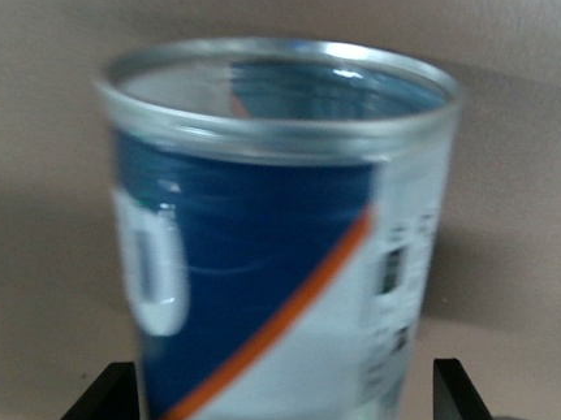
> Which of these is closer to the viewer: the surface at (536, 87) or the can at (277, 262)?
The can at (277, 262)
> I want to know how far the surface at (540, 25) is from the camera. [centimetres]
12.4 centimetres
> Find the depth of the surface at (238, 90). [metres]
0.142 metres
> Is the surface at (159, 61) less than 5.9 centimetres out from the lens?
Nope
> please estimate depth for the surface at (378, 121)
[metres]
0.104 metres
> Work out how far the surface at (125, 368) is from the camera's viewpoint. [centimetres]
14.9 centimetres
